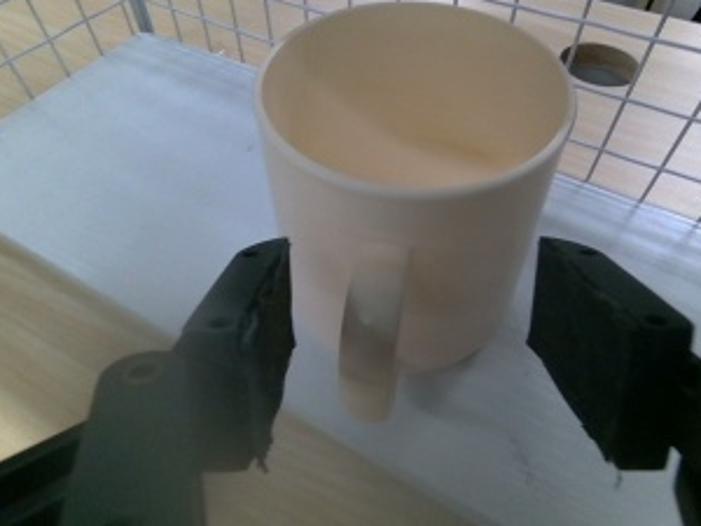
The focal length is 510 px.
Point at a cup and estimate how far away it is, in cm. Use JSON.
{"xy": [414, 99], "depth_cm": 17.5}
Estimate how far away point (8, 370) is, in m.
0.196
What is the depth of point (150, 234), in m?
0.216
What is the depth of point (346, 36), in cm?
15.8
